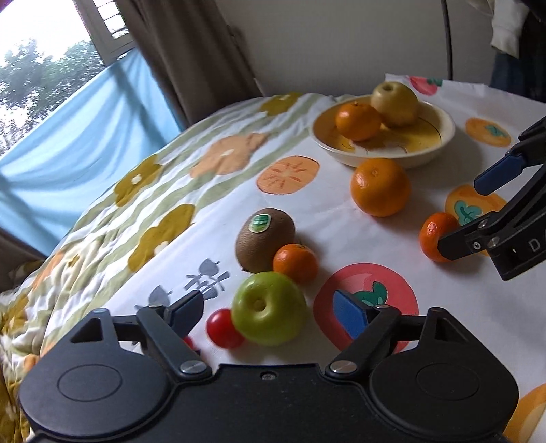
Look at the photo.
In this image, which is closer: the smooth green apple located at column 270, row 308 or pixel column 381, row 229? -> The smooth green apple located at column 270, row 308
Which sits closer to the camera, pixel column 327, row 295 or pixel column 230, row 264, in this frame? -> Pixel column 327, row 295
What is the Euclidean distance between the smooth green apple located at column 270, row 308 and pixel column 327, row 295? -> Around 6.0 cm
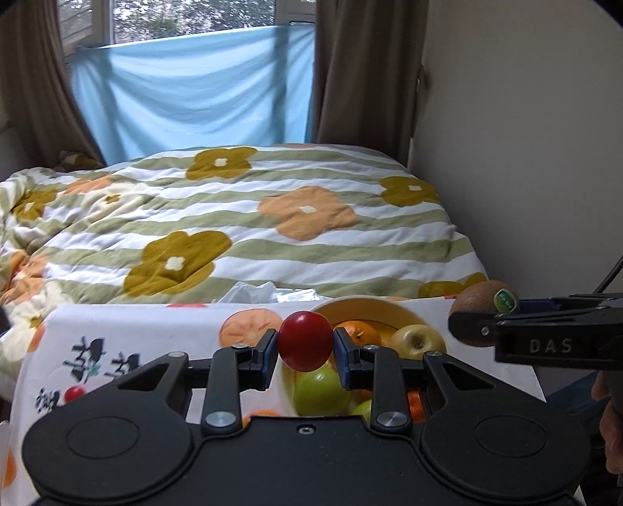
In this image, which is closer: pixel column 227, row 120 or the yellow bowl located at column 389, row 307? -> The yellow bowl located at column 389, row 307
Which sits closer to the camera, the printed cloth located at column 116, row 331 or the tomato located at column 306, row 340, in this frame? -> The tomato
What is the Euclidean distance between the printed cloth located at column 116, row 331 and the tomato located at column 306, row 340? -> Around 32.3 cm
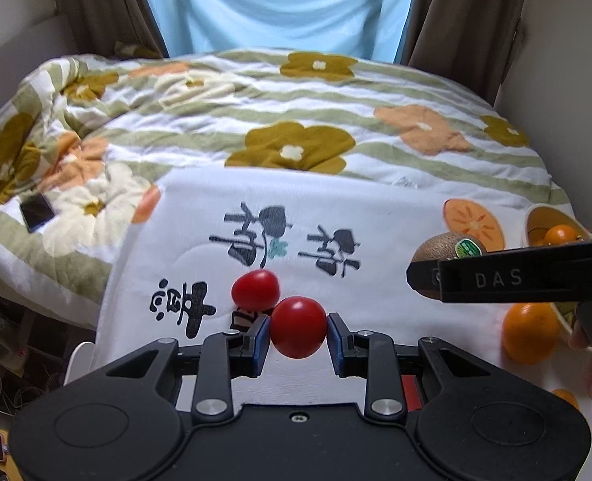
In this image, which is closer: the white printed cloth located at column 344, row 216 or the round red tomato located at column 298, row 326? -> The round red tomato
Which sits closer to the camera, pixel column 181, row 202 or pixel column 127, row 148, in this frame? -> Pixel column 181, row 202
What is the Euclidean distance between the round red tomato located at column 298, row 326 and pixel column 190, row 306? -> Around 11.6 cm
